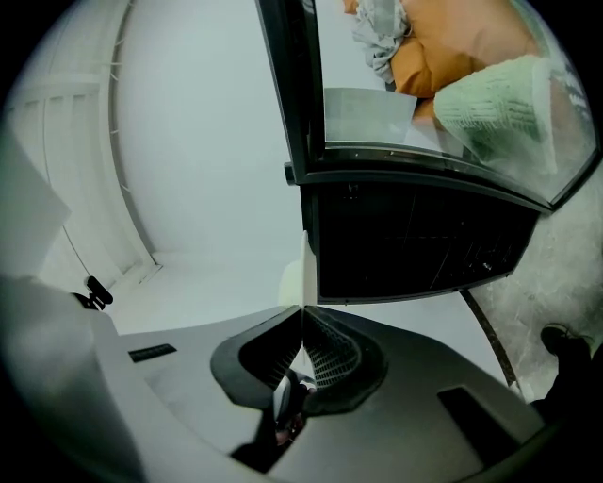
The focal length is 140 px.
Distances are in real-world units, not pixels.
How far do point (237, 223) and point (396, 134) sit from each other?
885 mm

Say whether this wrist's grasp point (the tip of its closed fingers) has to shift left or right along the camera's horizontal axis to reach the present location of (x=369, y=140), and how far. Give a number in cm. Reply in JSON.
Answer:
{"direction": "right", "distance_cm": 8.8}

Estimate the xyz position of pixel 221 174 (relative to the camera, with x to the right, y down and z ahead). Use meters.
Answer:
(-0.458, -0.362, 0.699)

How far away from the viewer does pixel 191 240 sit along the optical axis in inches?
38.35

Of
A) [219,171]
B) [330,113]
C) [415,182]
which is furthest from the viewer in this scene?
[219,171]

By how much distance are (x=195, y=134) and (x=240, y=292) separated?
1.00 meters

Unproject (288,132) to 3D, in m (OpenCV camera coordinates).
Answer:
(-0.015, -0.108, 0.124)

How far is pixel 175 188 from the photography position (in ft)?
2.48

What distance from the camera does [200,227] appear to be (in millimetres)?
901

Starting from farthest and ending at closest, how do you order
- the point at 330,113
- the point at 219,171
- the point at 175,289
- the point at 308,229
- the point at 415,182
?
the point at 175,289 → the point at 219,171 → the point at 308,229 → the point at 415,182 → the point at 330,113

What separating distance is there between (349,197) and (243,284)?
884mm

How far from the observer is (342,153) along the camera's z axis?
156mm

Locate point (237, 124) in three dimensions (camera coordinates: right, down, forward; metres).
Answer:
(-0.324, -0.572, 0.556)

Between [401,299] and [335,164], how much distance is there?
0.43 meters

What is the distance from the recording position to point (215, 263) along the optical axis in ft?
3.54

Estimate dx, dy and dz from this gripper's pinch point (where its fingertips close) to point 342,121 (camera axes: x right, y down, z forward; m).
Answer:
(0.050, -0.182, 0.020)

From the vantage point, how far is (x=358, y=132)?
0.448ft

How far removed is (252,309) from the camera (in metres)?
0.74

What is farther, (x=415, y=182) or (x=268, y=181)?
(x=268, y=181)

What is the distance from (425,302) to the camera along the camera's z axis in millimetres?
615

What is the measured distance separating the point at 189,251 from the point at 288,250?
905 millimetres

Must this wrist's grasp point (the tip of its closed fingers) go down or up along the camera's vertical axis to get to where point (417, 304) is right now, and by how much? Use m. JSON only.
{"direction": "down", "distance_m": 0.306}

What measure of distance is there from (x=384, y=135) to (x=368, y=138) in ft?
0.07

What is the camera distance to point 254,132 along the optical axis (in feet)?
1.90

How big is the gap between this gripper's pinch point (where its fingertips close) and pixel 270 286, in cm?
83.2

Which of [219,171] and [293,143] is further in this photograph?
[219,171]

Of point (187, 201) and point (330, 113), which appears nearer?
point (330, 113)
